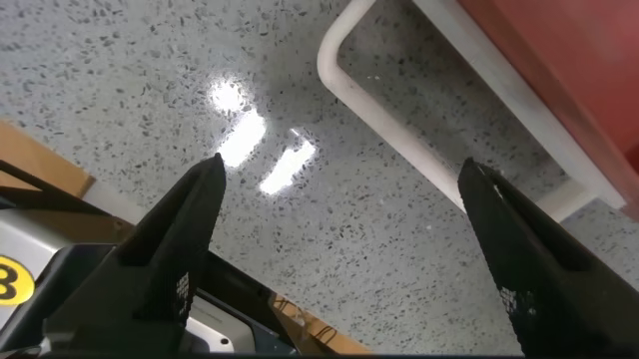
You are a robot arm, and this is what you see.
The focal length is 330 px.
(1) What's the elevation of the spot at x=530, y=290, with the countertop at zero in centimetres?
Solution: 11.7 cm
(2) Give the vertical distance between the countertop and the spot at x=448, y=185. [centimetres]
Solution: 3.5 cm
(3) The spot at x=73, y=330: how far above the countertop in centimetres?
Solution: 13.4 cm
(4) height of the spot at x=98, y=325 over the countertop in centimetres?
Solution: 13.4 cm
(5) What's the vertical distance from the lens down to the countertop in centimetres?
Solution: 17.8 cm
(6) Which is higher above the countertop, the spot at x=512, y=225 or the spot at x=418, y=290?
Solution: the spot at x=512, y=225
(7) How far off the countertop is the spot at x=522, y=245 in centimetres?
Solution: 10.9 cm
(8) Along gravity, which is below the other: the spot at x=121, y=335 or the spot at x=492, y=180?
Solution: the spot at x=492, y=180
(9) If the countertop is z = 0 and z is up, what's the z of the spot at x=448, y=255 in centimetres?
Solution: 0.0 cm
